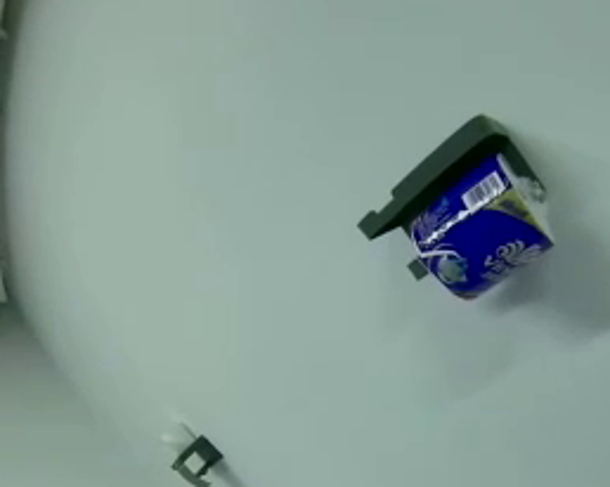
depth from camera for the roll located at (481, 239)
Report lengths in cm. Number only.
27.8
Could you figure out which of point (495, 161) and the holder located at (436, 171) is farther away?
holder located at (436, 171)
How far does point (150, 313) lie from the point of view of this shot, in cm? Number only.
96.4
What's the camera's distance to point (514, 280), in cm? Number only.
38.1
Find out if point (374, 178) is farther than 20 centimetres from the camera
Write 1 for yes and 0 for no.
1
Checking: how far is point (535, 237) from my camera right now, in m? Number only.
0.251
